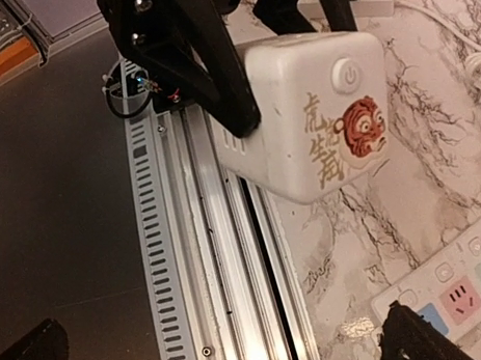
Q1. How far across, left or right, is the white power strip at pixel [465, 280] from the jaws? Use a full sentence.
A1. Seen from the wrist camera, the white power strip at pixel [465, 280] is offset from the fingertips by 22.2 cm to the right.

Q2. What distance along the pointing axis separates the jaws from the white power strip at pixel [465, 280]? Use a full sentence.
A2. Measured along the approach axis, the fingertips are short of the white power strip at pixel [465, 280] by 11.9 cm.

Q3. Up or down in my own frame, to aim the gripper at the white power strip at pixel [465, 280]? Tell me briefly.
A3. It's down in the gripper's frame.

